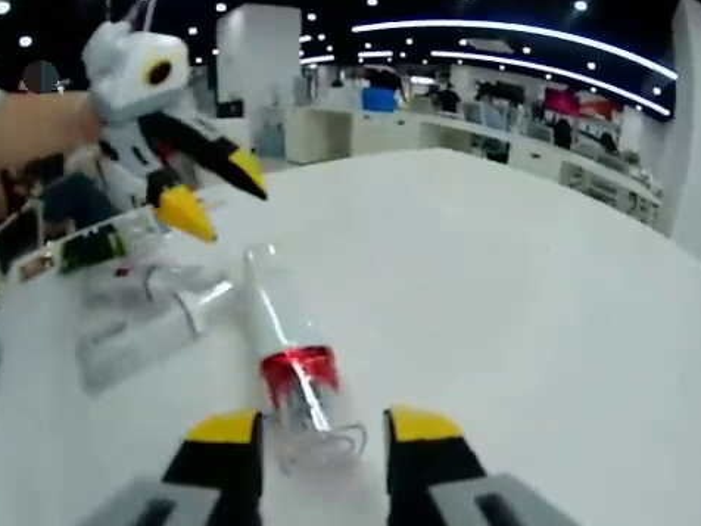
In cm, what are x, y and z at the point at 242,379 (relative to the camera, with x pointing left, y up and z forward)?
(6.4, -6.9, 16.6)

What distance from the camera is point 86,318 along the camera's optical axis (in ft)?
0.623

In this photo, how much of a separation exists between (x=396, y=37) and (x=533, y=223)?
6014mm

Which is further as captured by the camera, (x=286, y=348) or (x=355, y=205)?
(x=355, y=205)

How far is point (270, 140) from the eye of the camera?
4001mm

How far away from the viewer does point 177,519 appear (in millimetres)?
40

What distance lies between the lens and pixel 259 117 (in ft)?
13.270

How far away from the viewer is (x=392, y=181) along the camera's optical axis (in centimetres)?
53.8

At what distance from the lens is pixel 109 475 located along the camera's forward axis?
0.093 metres

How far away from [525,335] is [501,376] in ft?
0.178

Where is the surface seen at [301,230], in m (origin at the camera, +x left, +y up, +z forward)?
(0.056, 0.037, 0.346)

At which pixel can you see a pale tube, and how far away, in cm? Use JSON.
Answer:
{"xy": [139, 345], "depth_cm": 15.1}

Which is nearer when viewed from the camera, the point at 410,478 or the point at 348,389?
the point at 410,478

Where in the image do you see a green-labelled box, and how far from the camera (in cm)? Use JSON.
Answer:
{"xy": [96, 246], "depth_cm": 29.5}

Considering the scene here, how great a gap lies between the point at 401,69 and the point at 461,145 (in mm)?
3236

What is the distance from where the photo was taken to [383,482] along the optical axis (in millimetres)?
118

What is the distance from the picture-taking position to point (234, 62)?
3608mm

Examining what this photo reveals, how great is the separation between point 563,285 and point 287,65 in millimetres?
4923

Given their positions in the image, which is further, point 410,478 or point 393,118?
point 393,118
